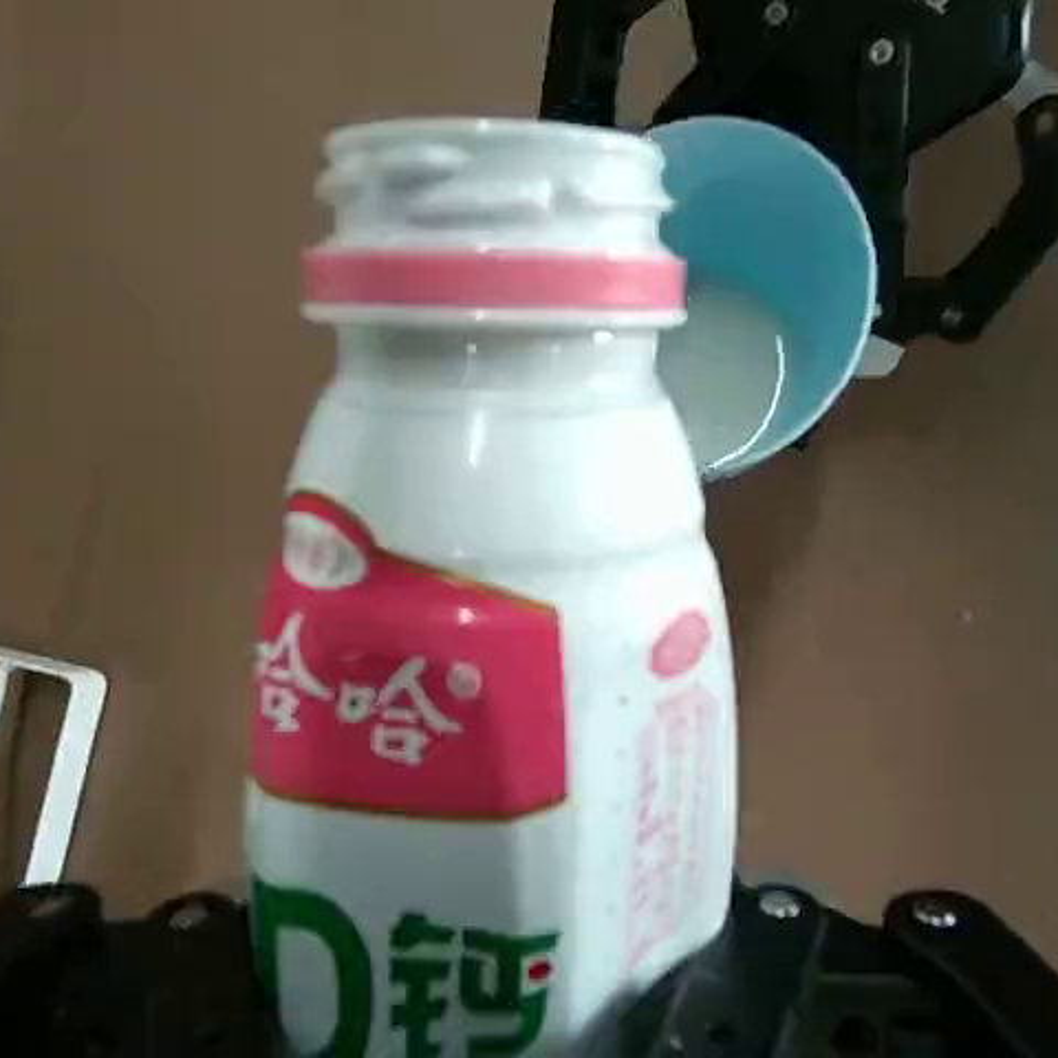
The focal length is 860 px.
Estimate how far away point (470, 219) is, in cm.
7.9
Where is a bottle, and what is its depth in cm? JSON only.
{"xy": [490, 787], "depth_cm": 7.9}
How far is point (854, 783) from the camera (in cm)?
24.9
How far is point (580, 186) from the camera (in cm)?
8.0
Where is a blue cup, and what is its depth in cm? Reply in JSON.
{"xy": [770, 232], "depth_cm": 19.7}
